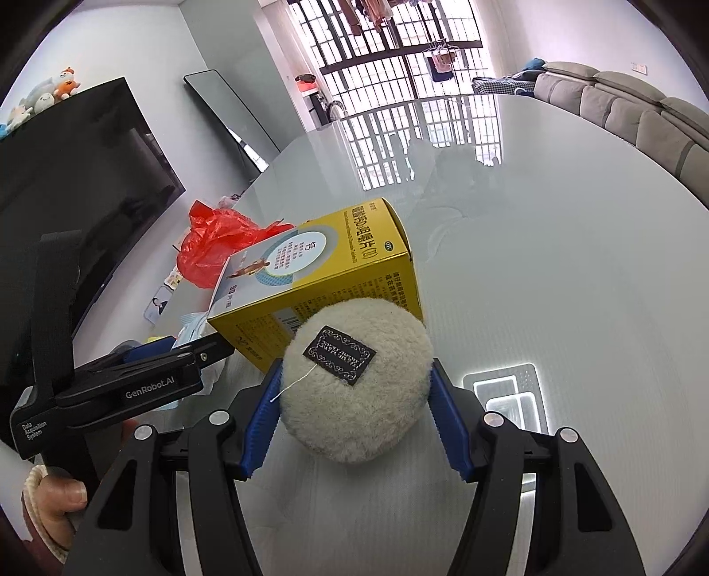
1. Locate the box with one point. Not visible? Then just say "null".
(319, 284)
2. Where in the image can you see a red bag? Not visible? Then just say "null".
(217, 248)
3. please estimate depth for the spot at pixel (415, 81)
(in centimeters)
268.6 centimetres.
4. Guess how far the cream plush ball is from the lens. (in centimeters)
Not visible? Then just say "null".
9.4 centimetres.
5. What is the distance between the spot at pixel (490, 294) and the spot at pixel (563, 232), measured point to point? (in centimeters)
10.5 centimetres.
